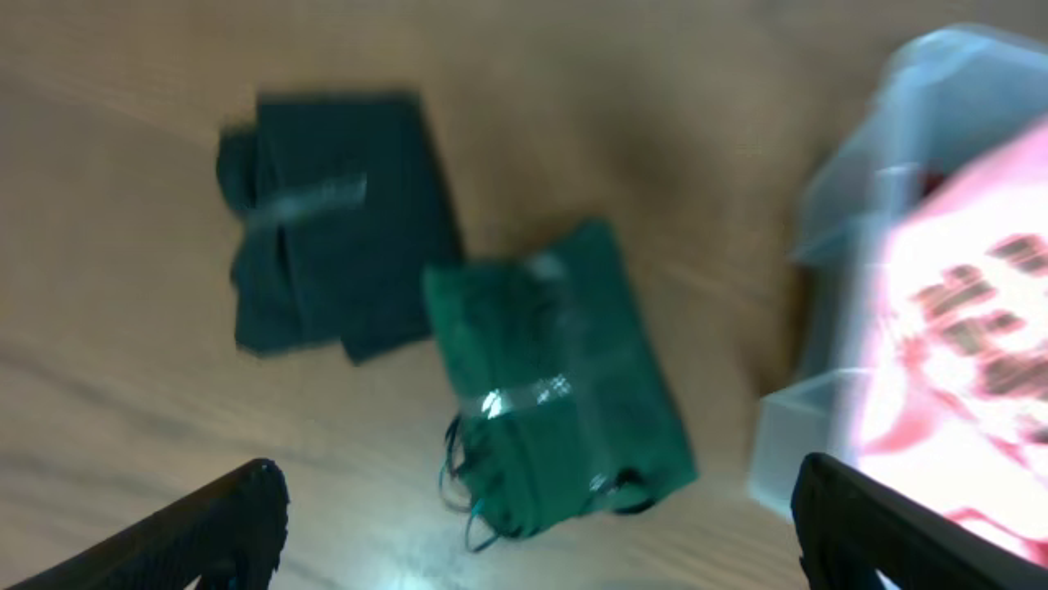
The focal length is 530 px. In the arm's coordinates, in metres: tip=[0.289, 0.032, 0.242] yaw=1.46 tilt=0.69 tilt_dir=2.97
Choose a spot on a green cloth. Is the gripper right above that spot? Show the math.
Green cloth: pixel (577, 449)
Where the gripper would land: (504, 440)
Offset right in the image ~ 0.041 m
Offset up in the image ~ -0.006 m
Image right, in the arm's axes = (cos(yaw), sin(yaw)) = (cos(1.46), sin(1.46)) = (0.111, 0.994)
Image up, in the arm's axes = (-sin(yaw), cos(yaw)) = (-0.994, 0.111)
Move = offset right * image right + offset up * image up = 0.041 * (0.111, 0.994) + (-0.006) * (-0.994, 0.111) = (0.011, 0.040) m
Goal = tip + move = (0.289, 0.032) + (0.011, 0.040) = (0.300, 0.072) m
Length of the move = sqrt(0.011**2 + 0.040**2) = 0.041 m
Lined up (within 0.02 m)? 0.041 >= 0.02, so no
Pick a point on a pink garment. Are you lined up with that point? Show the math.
Pink garment: pixel (952, 436)
Where the gripper would land: (504, 440)
Offset right in the image ~ 0.191 m
Offset up in the image ~ 0.006 m
Image right, in the arm's axes = (cos(yaw), sin(yaw)) = (cos(1.46), sin(1.46)) = (0.111, 0.994)
Image up, in the arm's axes = (-sin(yaw), cos(yaw)) = (-0.994, 0.111)
Move = offset right * image right + offset up * image up = 0.191 * (0.111, 0.994) + 0.006 * (-0.994, 0.111) = (0.015, 0.191) m
Goal = tip + move = (0.289, 0.032) + (0.015, 0.191) = (0.304, 0.223) m
Length of the move = sqrt(0.015**2 + 0.191**2) = 0.192 m
Lined up (within 0.02 m)? 0.192 >= 0.02, so no
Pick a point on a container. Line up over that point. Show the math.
Container: pixel (962, 97)
Where the gripper would land: (504, 440)
Offset right in the image ~ 0.244 m
Offset up in the image ~ 0.185 m
Image right, in the arm's axes = (cos(yaw), sin(yaw)) = (cos(1.46), sin(1.46)) = (0.111, 0.994)
Image up, in the arm's axes = (-sin(yaw), cos(yaw)) = (-0.994, 0.111)
Move = offset right * image right + offset up * image up = 0.244 * (0.111, 0.994) + 0.185 * (-0.994, 0.111) = (-0.157, 0.263) m
Goal = tip + move = (0.289, 0.032) + (-0.157, 0.263) = (0.132, 0.295) m
Length of the move = sqrt((-0.157)**2 + 0.263**2) = 0.306 m
Lined up before moving (within 0.02 m)? 0.306 >= 0.02, so no
